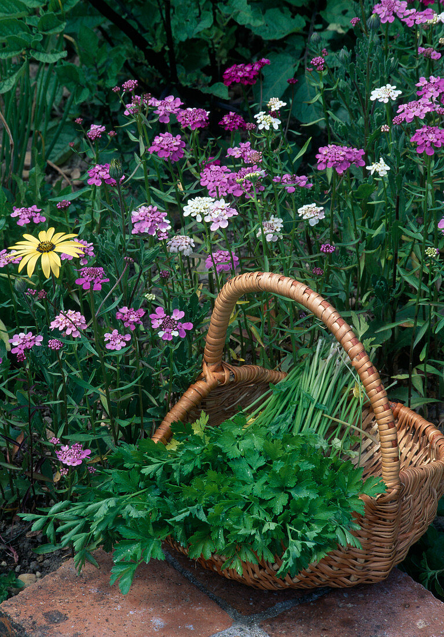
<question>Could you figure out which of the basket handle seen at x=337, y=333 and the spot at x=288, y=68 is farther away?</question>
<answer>the spot at x=288, y=68</answer>
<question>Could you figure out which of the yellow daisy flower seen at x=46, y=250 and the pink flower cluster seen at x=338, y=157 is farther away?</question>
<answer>the pink flower cluster</answer>
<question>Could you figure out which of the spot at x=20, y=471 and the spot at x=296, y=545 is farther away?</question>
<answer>the spot at x=20, y=471</answer>
